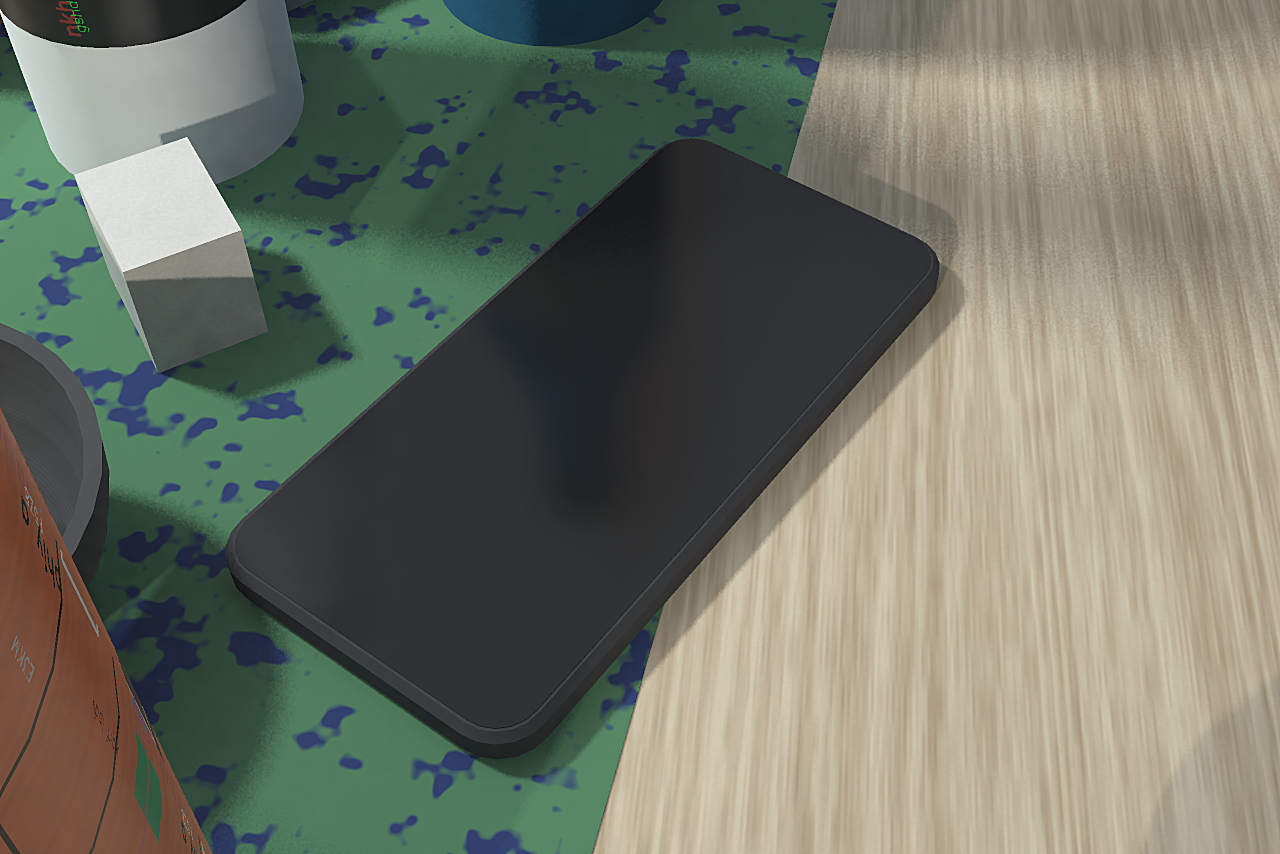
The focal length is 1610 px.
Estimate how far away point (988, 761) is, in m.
0.270
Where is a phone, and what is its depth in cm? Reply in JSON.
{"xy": [580, 443], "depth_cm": 30.4}
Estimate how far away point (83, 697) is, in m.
0.140
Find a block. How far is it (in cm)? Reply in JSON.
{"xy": [173, 253], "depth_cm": 30.9}
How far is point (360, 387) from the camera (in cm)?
32.5
